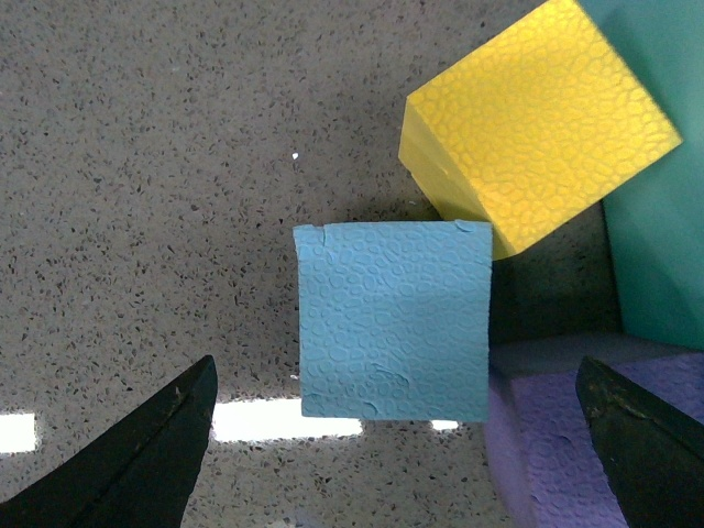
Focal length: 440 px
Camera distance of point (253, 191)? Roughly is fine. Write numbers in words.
Nineteen centimetres.
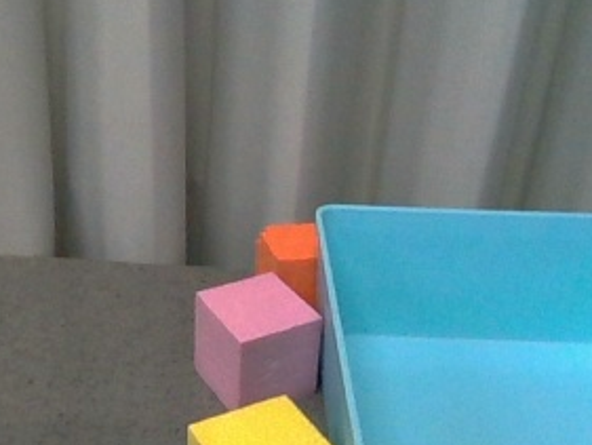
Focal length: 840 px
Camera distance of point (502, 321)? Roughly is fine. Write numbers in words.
Sixty-two centimetres.
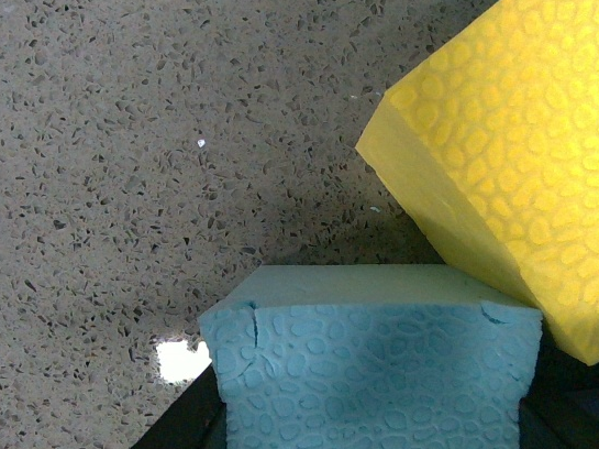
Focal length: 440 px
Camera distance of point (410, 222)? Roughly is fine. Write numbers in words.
Thirteen centimetres.
